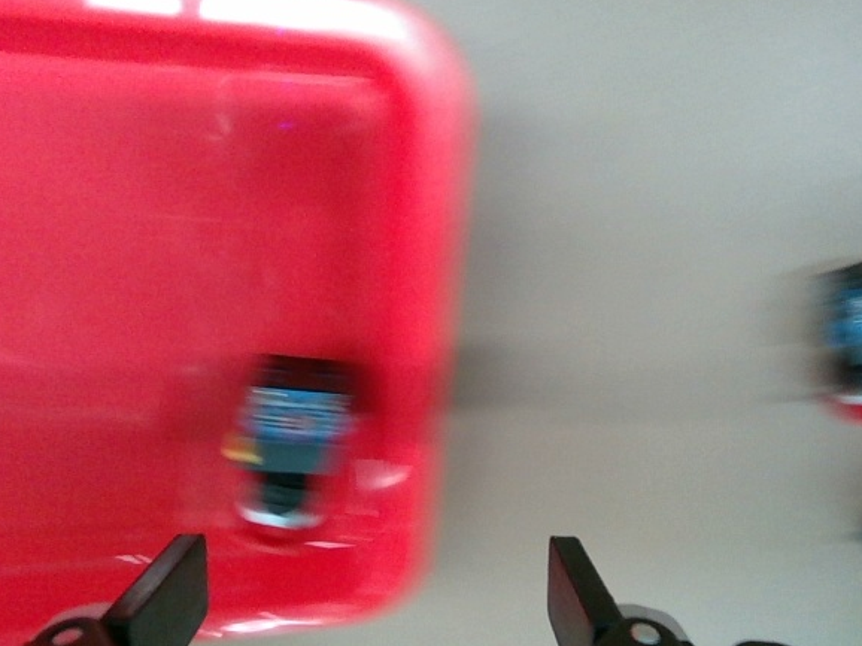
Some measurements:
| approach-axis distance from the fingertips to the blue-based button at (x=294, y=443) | 0.06m |
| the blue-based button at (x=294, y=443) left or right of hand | left |
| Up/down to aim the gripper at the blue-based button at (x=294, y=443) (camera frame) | up |
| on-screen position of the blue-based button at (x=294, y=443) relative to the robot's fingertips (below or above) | above |
